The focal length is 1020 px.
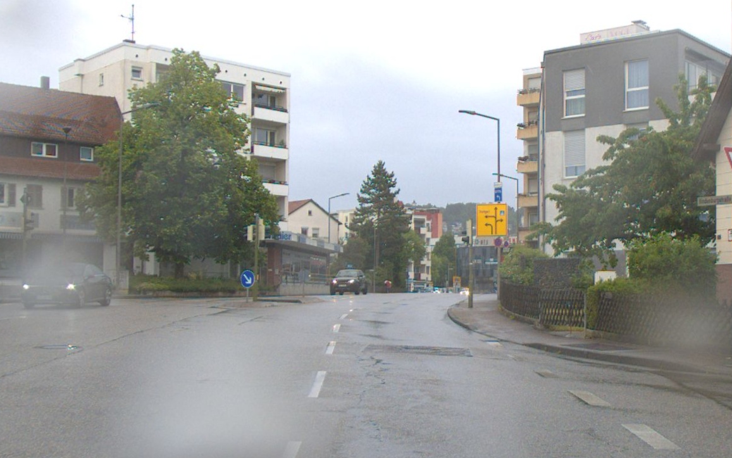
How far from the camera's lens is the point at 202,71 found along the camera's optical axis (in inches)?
2478

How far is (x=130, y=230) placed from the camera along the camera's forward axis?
2335 inches

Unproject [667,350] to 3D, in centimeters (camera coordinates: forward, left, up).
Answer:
(1849, -557, -214)

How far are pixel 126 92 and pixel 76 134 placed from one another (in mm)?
6231

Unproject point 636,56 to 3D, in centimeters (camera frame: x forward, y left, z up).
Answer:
(4781, -1280, 778)

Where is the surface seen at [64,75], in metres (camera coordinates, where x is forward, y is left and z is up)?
(82.19, 23.44, 11.40)

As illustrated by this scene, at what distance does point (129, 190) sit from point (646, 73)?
29.3 metres

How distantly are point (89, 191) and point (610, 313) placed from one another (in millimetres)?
49013

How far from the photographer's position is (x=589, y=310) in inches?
860

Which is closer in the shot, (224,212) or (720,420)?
(720,420)

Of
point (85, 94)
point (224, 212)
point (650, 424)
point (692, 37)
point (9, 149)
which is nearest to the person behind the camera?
point (650, 424)

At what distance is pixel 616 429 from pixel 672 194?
18.1 m

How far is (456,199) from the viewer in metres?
48.6

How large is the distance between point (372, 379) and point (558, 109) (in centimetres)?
3884

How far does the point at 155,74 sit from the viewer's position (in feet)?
245

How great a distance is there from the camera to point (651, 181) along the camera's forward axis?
29119 mm

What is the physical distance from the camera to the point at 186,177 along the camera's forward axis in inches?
2487

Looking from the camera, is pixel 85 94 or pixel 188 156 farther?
pixel 85 94

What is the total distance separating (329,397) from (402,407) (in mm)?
1227

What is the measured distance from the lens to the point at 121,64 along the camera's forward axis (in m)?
74.3

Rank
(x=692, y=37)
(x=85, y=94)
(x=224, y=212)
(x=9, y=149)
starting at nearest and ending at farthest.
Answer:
(x=692, y=37)
(x=224, y=212)
(x=9, y=149)
(x=85, y=94)

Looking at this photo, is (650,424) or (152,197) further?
(152,197)

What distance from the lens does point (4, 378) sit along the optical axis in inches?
520
